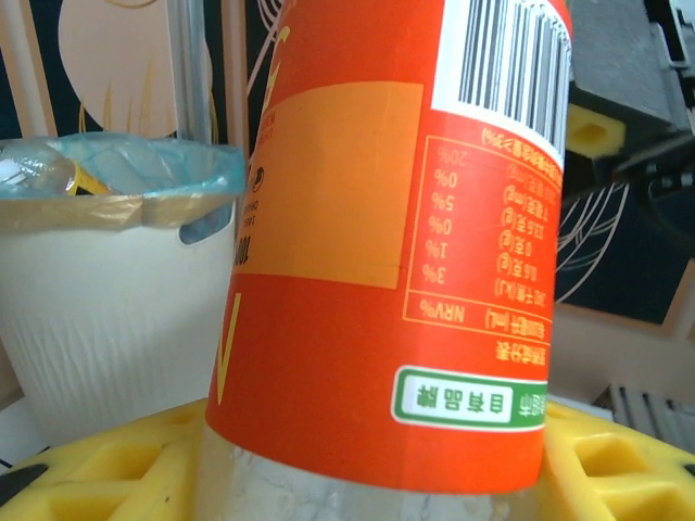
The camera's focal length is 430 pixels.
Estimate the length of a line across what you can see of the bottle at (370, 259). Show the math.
True span ≈ 5.1 cm
Endpoints: (237, 250), (554, 273)
Span in pixels = √((554 − 237)² + (273 − 250)²) = 318 px
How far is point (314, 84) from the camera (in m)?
0.066
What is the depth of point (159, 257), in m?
0.367
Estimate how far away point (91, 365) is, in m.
0.386
